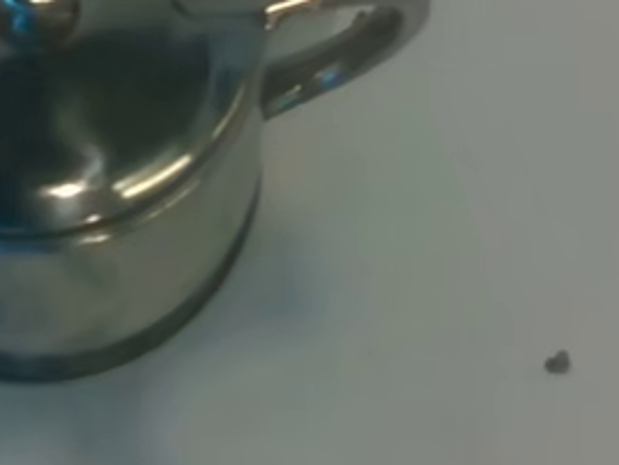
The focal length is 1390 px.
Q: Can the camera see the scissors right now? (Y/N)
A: N.
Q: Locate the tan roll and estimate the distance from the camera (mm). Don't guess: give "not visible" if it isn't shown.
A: not visible
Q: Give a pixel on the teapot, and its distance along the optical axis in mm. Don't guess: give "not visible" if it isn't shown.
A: (24, 74), 210 millimetres
